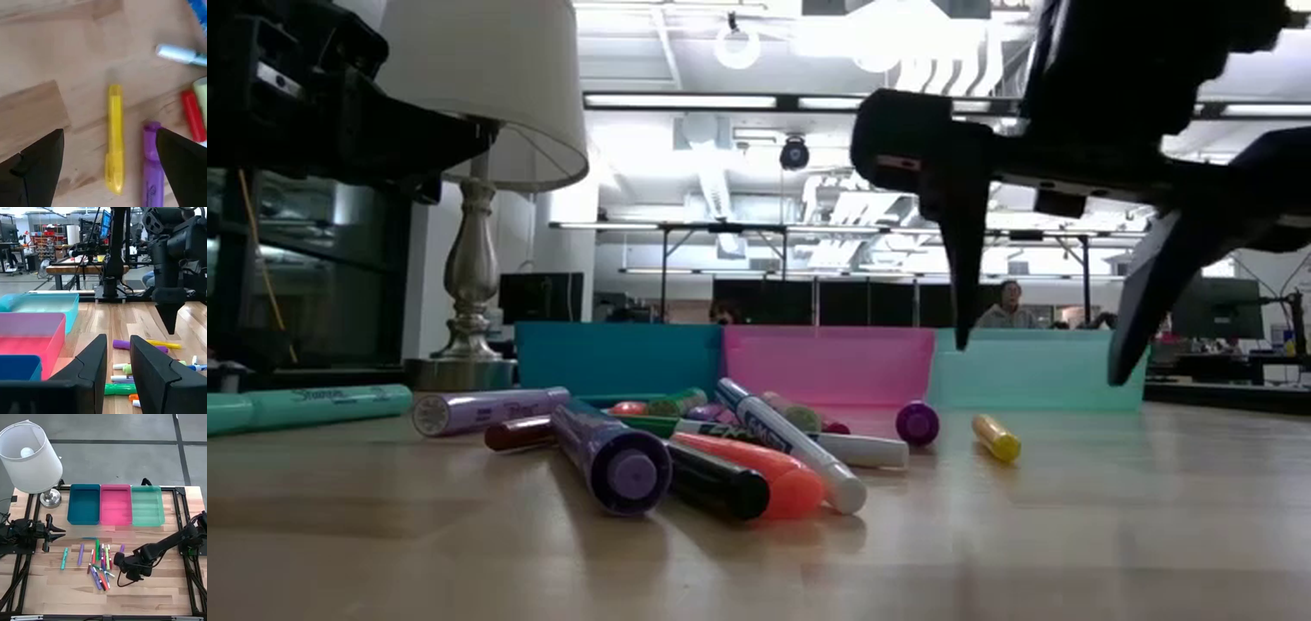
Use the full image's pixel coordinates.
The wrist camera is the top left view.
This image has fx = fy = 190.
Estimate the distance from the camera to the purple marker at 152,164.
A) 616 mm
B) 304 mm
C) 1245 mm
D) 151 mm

D

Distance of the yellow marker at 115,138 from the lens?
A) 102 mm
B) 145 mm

B

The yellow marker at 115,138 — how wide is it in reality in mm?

13 mm

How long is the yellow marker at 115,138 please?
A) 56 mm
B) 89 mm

B

